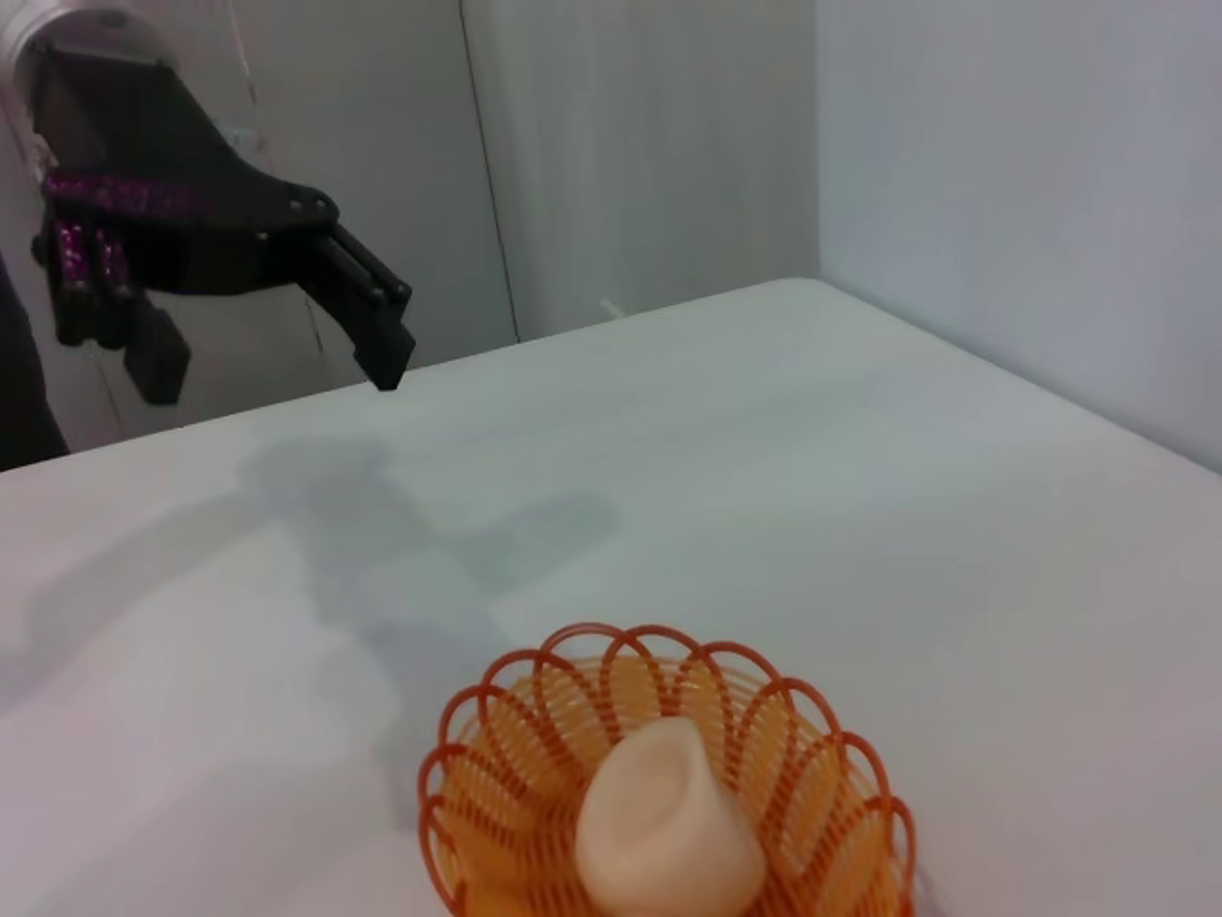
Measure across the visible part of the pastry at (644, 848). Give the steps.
Actual span ≈ 5.2 cm
Endpoints: (582, 885), (732, 798)
Apparent span = √((732 − 582)² + (885 − 798)²) = 173 px
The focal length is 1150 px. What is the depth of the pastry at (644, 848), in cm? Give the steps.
Distance = focal length × actual span / apparent span = 1150 × 5.2 / 173 = 34.6 cm
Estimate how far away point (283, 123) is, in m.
1.597
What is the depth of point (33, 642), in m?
0.549
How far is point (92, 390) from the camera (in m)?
1.689
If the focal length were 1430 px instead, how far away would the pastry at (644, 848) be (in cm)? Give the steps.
Distance = focal length × actual span / apparent span = 1430 × 5.2 / 173 = 43.0 cm
